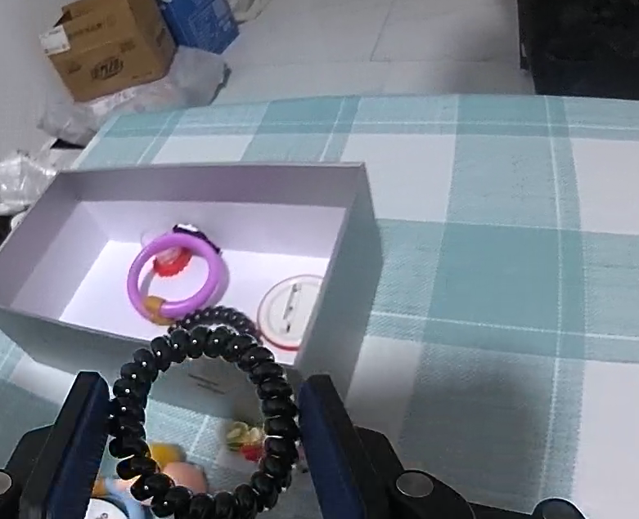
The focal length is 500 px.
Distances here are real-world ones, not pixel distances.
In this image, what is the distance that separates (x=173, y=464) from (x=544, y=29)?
1.548 feet

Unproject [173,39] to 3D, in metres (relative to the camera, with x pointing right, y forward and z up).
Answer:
(-0.378, 1.246, 0.607)

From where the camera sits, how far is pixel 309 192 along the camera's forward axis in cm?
22.5

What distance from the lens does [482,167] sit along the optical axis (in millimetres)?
277

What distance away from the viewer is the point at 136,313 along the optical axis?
26.2 centimetres

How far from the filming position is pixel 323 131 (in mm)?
332

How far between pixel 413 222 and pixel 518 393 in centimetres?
10.8

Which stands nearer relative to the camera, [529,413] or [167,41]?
[529,413]

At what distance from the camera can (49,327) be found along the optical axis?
0.190 m

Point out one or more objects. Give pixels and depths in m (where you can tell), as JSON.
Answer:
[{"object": "black coil hair tie", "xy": [210, 510]}, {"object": "box", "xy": [194, 187], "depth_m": 0.245}, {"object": "purple ring", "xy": [177, 277]}]

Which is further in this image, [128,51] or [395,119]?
[128,51]

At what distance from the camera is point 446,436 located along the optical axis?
0.187m

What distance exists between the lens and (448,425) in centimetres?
18.9

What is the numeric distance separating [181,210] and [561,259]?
0.197 meters

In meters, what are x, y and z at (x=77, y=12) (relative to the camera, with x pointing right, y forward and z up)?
(-0.593, 1.076, 0.647)

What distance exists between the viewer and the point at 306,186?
0.731ft

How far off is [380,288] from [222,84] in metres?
1.166

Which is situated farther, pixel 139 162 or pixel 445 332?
pixel 139 162
